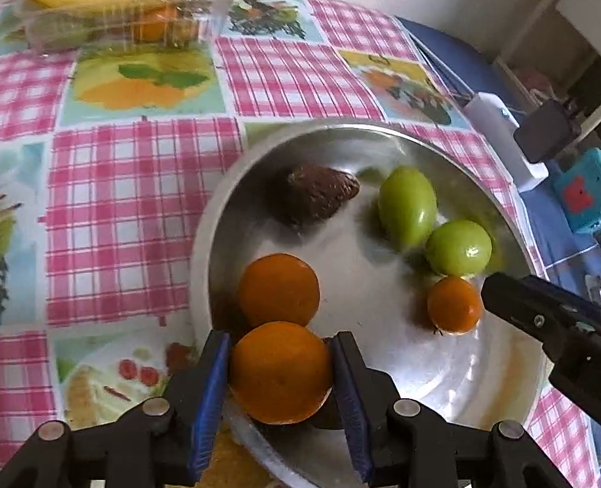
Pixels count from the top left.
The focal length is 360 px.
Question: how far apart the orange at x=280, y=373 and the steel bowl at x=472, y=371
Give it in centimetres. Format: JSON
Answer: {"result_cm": 17.1}

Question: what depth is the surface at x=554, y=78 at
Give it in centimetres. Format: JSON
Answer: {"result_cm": 55.3}

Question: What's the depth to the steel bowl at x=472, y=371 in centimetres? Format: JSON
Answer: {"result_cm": 21.1}

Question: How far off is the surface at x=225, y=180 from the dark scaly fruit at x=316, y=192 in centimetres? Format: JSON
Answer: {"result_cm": 5.2}

